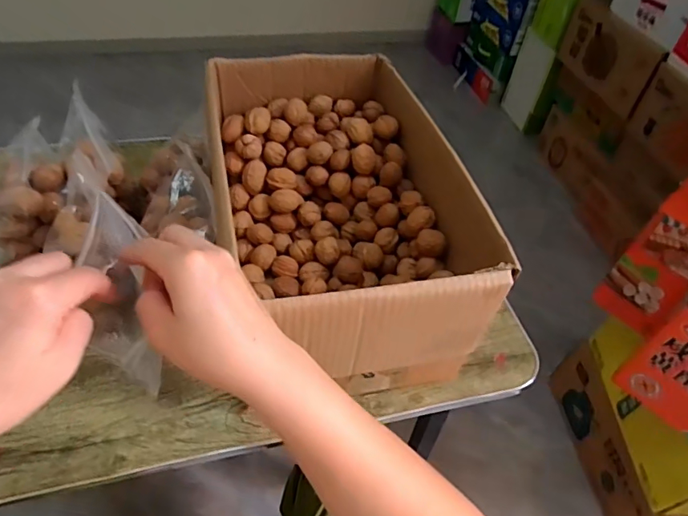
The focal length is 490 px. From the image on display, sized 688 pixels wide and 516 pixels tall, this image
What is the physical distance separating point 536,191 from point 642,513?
113.3 cm

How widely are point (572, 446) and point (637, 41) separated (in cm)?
129.5

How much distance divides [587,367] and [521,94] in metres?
1.482

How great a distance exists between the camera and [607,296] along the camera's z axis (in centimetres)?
102.9

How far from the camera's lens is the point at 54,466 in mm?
460

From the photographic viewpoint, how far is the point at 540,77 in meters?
2.144

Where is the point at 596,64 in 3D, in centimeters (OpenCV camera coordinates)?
(92.0, -70.4, 177.5)

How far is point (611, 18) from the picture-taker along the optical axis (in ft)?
5.489

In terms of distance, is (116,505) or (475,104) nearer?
(116,505)

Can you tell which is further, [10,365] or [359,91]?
[359,91]

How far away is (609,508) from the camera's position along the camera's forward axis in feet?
3.701

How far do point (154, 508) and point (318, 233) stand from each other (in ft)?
2.698

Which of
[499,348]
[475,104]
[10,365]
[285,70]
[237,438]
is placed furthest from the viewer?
[475,104]

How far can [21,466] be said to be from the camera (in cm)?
46.2

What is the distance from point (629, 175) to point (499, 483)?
3.691ft

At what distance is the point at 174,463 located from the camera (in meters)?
0.471

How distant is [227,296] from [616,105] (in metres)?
1.813

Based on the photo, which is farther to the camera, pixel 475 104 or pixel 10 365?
pixel 475 104

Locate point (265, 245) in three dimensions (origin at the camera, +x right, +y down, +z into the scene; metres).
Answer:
(-0.099, -0.016, 0.610)

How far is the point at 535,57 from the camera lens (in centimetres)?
214.8

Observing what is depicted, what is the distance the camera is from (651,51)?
1549mm

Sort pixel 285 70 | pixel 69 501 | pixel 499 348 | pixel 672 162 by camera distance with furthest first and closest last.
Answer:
pixel 672 162 → pixel 69 501 → pixel 285 70 → pixel 499 348

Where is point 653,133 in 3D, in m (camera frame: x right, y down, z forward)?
(0.996, -0.401, 1.569)
